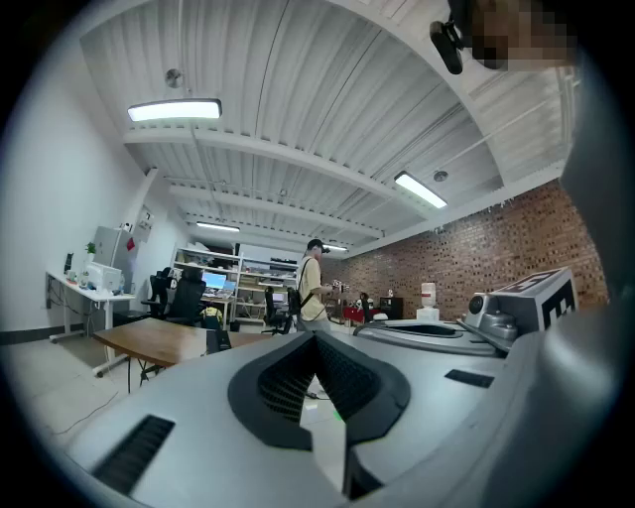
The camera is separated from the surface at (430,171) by 6 ft.
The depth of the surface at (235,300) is 12 ft.
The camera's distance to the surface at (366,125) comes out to 5 ft.
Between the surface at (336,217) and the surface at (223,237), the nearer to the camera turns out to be the surface at (336,217).
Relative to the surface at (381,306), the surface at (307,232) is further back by 5 ft.
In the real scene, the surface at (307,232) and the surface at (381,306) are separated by 10 ft, point to point.
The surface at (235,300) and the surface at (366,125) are 15 ft apart.
